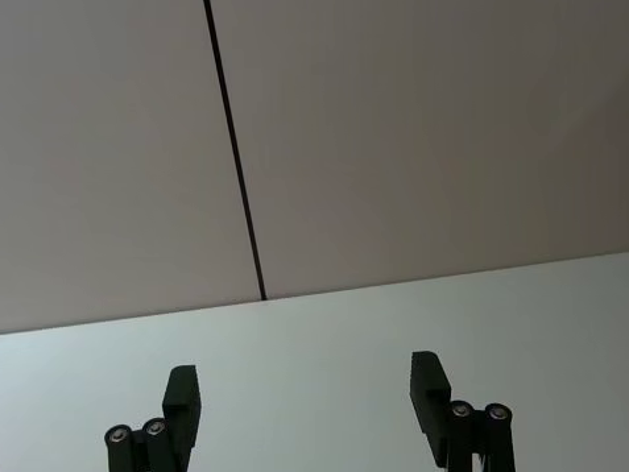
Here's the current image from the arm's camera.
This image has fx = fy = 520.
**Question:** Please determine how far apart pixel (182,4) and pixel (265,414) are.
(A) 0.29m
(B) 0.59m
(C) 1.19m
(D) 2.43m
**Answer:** (A)

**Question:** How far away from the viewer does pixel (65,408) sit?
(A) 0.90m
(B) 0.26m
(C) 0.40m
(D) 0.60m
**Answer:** (C)

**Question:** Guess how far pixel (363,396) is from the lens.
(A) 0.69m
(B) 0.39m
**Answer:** (B)

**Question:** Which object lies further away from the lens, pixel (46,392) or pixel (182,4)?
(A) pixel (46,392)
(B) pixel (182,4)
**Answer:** (A)

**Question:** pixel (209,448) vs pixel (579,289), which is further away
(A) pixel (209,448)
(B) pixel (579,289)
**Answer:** (B)

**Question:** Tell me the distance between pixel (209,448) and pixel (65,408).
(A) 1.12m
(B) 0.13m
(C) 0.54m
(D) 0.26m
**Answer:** (B)

